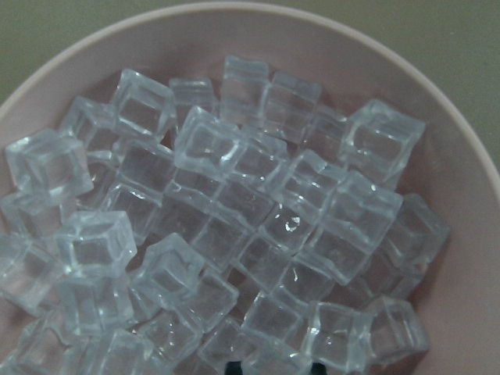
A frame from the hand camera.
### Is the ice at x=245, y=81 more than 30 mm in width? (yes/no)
No.

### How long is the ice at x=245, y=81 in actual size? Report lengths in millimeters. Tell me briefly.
About 28 mm, I think.

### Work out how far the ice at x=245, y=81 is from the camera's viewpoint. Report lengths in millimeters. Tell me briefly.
I'd say 162 mm.

